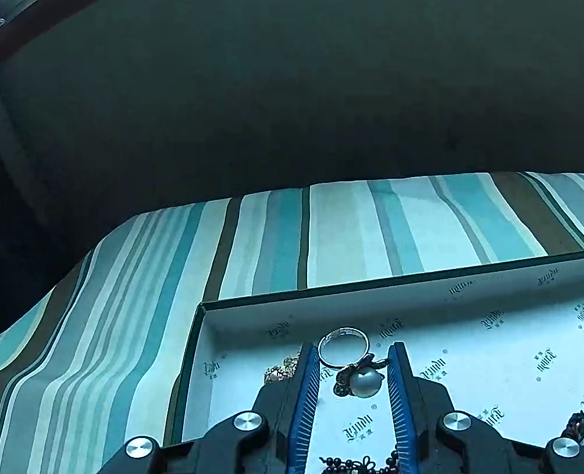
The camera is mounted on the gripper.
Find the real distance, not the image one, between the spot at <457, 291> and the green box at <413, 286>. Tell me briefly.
Roughly 3.4 centimetres.

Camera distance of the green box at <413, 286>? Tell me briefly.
22.0 centimetres.

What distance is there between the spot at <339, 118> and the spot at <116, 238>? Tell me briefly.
Roughly 40.2 centimetres in a straight line.

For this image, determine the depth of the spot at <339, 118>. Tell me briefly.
58.8 centimetres or so.

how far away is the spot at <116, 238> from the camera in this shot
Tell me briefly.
Estimated at 43.0 centimetres.

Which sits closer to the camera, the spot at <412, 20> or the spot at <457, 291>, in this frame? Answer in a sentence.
The nearer one is the spot at <457, 291>.

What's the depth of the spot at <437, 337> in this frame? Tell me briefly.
21.4 centimetres.

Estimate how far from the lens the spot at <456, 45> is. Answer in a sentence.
It's about 48.7 centimetres away.

